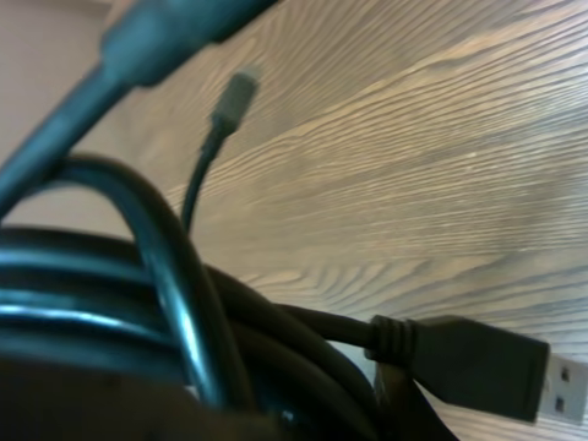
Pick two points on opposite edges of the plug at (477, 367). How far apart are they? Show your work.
Physical size ~ 2.2 cm
Endpoints: (468, 406), (488, 324)
Size in the image = sqrt((488 - 468)**2 + (406 - 324)**2) = 84 px
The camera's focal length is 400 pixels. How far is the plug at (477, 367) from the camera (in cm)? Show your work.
Distance = focal length * physical size / size in the image = 400 * 2.2 / 84 = 10.5 cm
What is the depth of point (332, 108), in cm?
40.1
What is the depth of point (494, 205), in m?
0.303
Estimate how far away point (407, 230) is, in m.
0.363
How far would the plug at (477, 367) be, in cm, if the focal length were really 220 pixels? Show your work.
Distance = focal length * physical size / size in the image = 220 * 2.2 / 84 = 5.8 cm
